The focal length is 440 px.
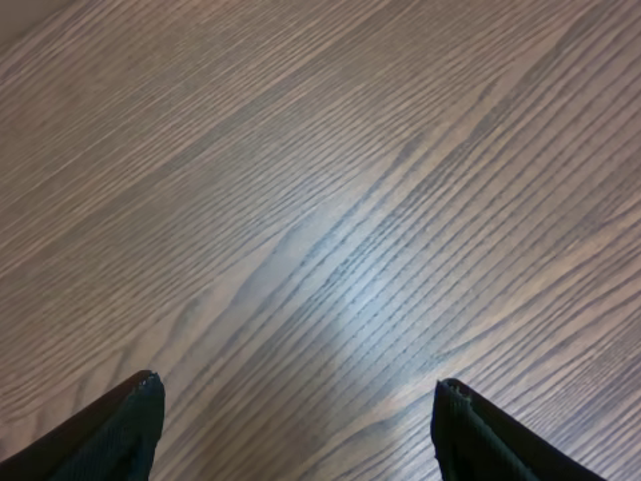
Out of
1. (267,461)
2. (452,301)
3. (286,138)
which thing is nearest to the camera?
(267,461)

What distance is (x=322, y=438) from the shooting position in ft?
0.845

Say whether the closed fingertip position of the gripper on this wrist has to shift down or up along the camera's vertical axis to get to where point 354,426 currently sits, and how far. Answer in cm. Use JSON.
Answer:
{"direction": "down", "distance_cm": 7.7}

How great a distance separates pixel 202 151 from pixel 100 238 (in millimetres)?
91

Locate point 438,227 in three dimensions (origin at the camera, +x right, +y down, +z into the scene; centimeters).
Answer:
(7.7, -0.8, 28.8)

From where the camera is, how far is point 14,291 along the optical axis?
0.279 metres

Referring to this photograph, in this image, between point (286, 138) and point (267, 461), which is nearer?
point (267, 461)

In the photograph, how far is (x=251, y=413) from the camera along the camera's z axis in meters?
0.261

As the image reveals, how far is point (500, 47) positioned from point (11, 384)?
0.405m

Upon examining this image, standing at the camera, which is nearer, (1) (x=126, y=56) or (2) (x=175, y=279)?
(2) (x=175, y=279)

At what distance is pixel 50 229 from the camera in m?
0.290

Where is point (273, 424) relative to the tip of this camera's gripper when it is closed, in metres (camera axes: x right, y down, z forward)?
(-0.024, 0.077, 0.165)

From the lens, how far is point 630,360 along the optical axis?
0.877 feet

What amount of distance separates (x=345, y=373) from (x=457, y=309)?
0.081 meters

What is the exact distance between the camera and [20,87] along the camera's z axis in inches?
12.44

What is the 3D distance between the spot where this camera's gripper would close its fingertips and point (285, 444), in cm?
18.5

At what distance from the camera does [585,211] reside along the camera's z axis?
29.0 centimetres

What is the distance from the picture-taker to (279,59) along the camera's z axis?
0.319 meters

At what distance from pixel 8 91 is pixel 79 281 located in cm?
16.3

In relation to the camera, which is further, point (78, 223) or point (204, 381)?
point (78, 223)

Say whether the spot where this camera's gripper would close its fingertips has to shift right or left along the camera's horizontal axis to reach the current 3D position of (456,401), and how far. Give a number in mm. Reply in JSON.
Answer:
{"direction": "right", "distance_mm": 32}

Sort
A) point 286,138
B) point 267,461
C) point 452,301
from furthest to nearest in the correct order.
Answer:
point 286,138
point 452,301
point 267,461

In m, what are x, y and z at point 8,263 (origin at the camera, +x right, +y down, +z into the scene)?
(-0.213, 0.016, 0.284)

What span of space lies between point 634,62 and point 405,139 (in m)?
0.174

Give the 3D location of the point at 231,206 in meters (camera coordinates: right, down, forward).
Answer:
(-0.061, -0.023, 0.293)

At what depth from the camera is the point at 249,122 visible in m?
0.307

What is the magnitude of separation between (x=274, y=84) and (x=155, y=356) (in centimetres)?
20.4
